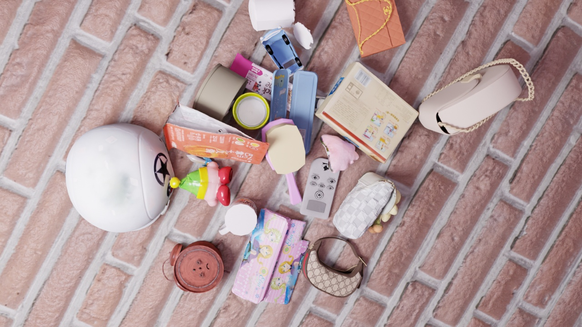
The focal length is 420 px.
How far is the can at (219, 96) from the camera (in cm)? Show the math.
Opposite edges: (231, 70), (205, 114)
Physical size ≈ 11.8 cm
Size in the image = sqrt((231 - 205)^2 + (114 - 70)^2) = 51 px
Distance = focal length * physical size / size in the image = 420 * 11.8 / 51 = 97.2 cm
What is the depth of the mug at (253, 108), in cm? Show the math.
Opposite edges: (251, 92), (251, 129)
Physical size ≈ 8.8 cm
Size in the image = 129 - 92 = 37 px
Distance = focal length * physical size / size in the image = 420 * 8.8 / 37 = 99.9 cm
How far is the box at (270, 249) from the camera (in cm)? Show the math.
Opposite edges: (281, 215), (254, 303)
Physical size ≈ 23.2 cm
Size in the image = sqrt((281 - 254)^2 + (303 - 215)^2) = 92 px
Distance = focal length * physical size / size in the image = 420 * 23.2 / 92 = 105.9 cm
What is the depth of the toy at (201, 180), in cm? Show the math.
Opposite edges: (171, 179), (230, 201)
Physical size ≈ 15.0 cm
Size in the image = sqrt((230 - 171)^2 + (201 - 179)^2) = 63 px
Distance = focal length * physical size / size in the image = 420 * 15.0 / 63 = 100.0 cm
